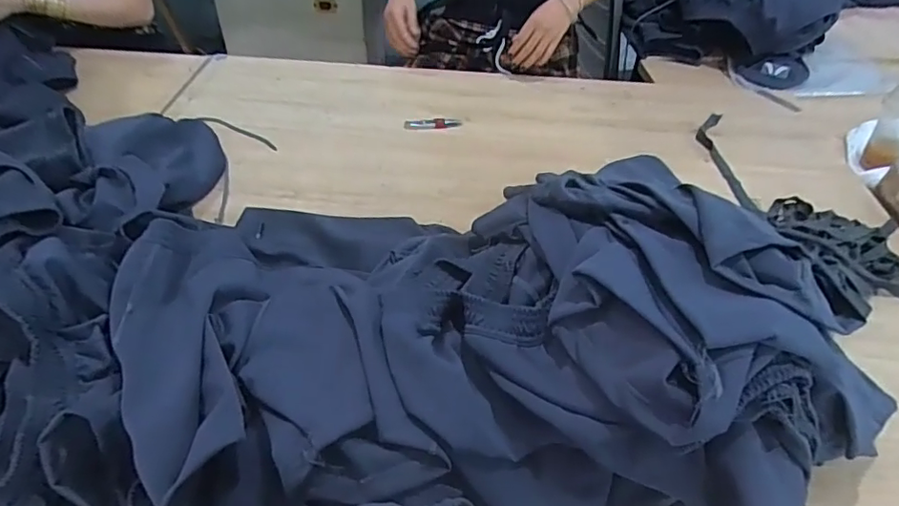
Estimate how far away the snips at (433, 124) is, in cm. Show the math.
Opposite edges: (403, 125), (462, 123)
Actual span ~ 10.6 cm
Span in pixels = sqrt((462 - 403)**2 + (125 - 123)**2) = 59 px
Focal length ~ 560 px
Distance from the camera = focal length * actual span / span in pixels = 560 * 10.6 / 59 = 100.6 cm
